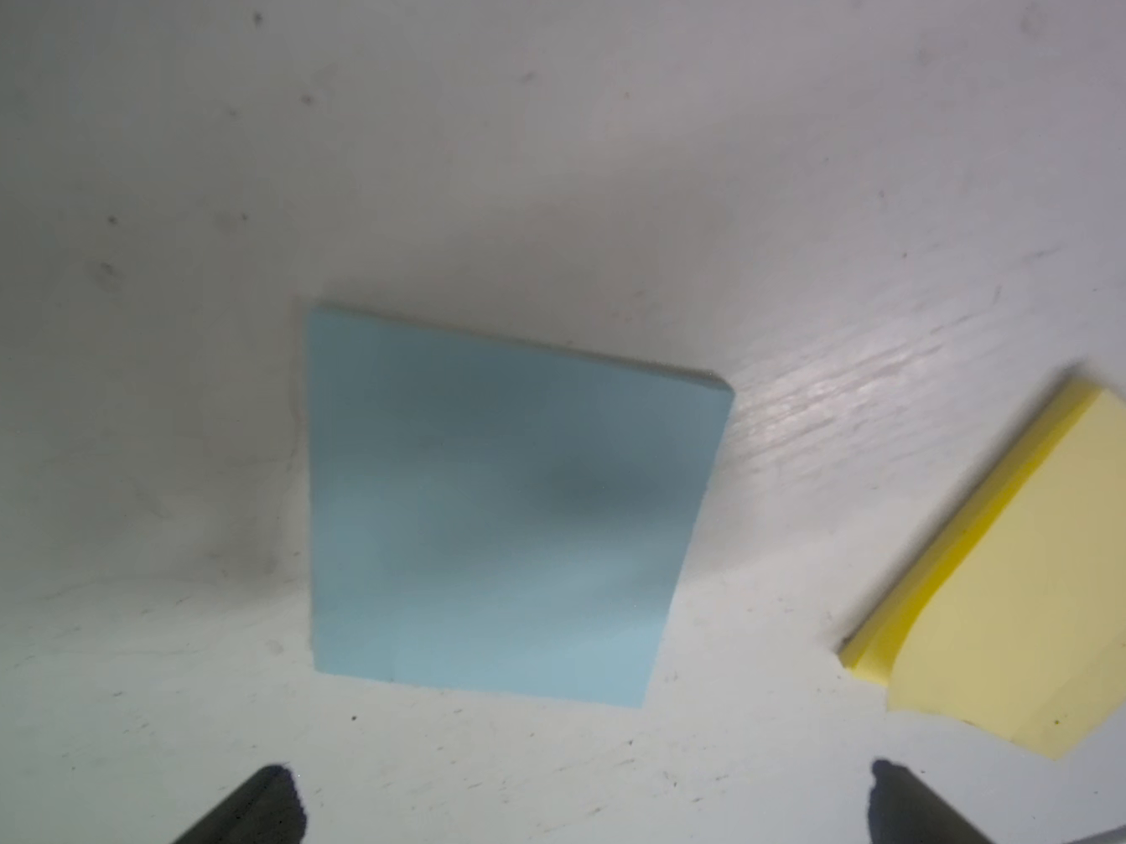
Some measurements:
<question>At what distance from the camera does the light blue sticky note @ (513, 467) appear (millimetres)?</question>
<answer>113</answer>
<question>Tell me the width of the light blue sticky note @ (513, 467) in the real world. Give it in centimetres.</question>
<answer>7.9</answer>
